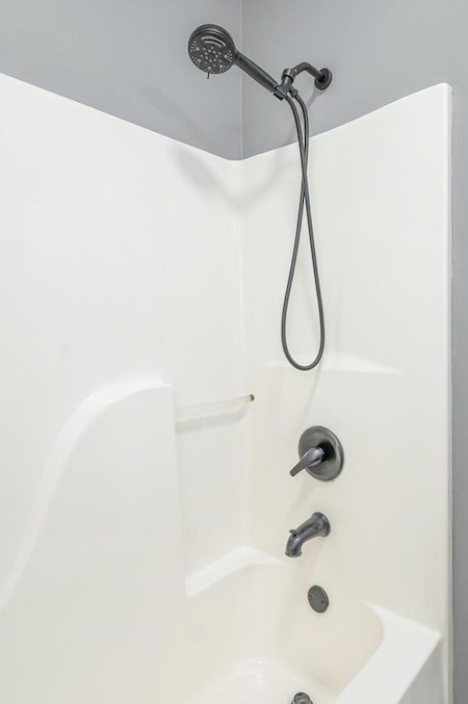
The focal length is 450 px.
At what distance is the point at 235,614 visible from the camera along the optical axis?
1503 millimetres

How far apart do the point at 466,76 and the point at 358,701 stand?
146 cm

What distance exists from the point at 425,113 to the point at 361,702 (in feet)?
4.50

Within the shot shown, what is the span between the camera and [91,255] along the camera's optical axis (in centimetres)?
119

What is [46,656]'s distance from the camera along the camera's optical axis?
107 centimetres

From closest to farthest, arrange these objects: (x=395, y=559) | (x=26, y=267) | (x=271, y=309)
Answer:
1. (x=26, y=267)
2. (x=395, y=559)
3. (x=271, y=309)

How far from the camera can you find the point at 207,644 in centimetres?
142

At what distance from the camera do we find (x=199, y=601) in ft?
4.57

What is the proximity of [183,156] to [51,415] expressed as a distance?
89 cm

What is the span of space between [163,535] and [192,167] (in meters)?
1.13

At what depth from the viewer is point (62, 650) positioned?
110cm

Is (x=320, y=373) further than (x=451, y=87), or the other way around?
(x=320, y=373)

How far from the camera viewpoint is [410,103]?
3.85 feet

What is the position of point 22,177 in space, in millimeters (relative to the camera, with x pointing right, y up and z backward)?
(-497, 413, -1052)

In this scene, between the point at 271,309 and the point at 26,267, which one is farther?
the point at 271,309

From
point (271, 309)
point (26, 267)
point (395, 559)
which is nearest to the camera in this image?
point (26, 267)

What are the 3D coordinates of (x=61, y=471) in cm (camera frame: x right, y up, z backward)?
(-41, -28, -109)

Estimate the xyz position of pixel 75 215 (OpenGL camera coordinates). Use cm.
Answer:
(-41, 35, -116)

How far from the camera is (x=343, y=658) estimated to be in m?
1.37

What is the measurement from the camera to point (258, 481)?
1630 mm

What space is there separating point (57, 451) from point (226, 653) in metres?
0.88

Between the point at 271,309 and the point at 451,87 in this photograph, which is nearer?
the point at 451,87

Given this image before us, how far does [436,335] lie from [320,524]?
67 cm
